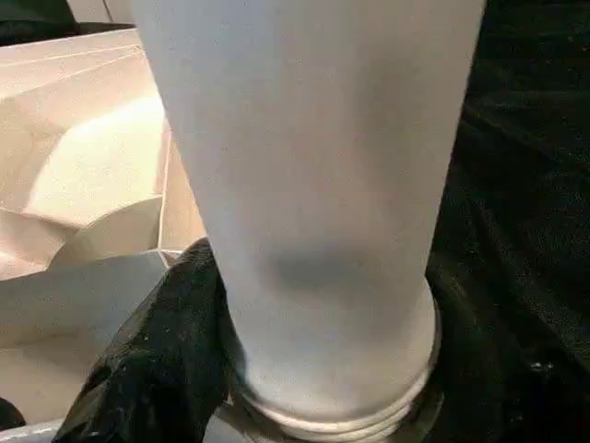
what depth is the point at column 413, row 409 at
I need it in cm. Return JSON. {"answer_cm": 8}
